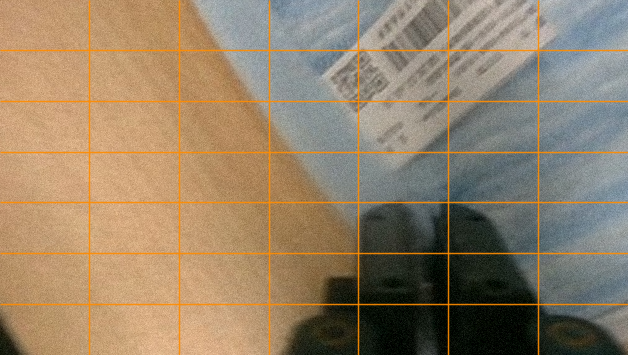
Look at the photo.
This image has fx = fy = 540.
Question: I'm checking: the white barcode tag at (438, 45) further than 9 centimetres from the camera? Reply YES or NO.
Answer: YES

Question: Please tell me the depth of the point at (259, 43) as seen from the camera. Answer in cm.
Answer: 13 centimetres

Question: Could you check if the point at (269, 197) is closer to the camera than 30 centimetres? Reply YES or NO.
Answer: YES

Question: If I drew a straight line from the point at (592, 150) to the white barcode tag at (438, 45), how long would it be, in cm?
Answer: 4 centimetres

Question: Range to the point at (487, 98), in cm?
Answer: 12 centimetres

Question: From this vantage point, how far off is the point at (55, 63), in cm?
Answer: 13 centimetres

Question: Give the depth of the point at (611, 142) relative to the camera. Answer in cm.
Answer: 12 centimetres

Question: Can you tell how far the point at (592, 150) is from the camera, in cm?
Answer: 12 centimetres

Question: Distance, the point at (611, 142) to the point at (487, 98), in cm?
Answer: 3 centimetres

